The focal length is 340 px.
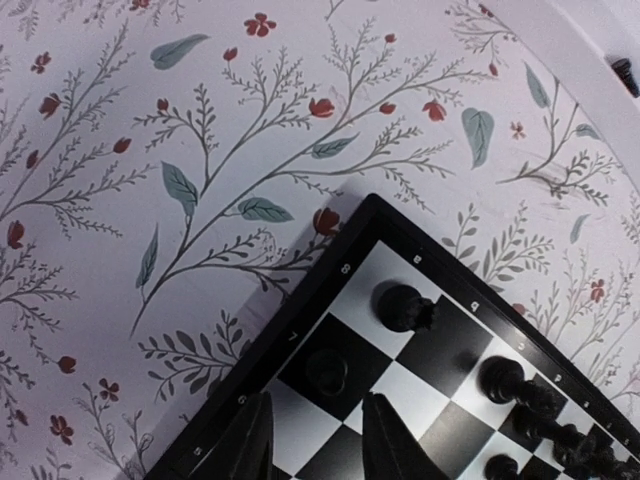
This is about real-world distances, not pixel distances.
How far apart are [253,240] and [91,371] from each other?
102mm

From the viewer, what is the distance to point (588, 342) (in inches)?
5.64

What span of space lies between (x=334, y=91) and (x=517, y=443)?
187 mm

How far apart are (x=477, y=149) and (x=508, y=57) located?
0.07 m

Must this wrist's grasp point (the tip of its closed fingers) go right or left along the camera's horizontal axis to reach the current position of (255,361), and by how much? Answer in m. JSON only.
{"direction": "left", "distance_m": 0.023}

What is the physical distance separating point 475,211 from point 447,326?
0.188ft

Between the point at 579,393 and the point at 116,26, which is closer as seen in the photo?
the point at 579,393

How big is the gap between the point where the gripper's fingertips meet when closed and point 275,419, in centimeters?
3.3

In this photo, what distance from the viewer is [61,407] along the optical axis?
0.408ft

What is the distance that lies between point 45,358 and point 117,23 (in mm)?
189

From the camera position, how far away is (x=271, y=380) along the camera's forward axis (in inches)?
4.64

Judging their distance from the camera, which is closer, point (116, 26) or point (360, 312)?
point (360, 312)

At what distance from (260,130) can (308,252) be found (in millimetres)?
58

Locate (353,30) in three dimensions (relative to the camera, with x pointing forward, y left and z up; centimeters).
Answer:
(15.6, -1.9, 10.7)

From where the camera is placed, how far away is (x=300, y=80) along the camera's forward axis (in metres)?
0.15

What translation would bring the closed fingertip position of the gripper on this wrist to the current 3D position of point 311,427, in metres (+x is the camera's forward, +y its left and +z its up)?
(0.023, 0.002, -0.022)

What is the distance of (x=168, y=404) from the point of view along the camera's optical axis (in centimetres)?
12.9

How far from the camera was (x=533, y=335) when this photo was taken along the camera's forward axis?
12.6cm

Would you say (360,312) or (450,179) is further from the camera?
(450,179)

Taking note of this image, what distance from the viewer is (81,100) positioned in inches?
5.65

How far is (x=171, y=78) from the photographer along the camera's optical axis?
14.7 centimetres

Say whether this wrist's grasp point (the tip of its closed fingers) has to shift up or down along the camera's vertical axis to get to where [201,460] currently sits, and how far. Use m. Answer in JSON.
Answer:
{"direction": "down", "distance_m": 0.039}

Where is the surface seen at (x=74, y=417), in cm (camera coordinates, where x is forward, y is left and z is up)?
(12.4, 12.2, -9.1)

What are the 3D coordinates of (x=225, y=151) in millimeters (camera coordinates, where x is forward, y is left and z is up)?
(144, 40, 37)

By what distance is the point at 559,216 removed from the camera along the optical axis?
15.1 centimetres
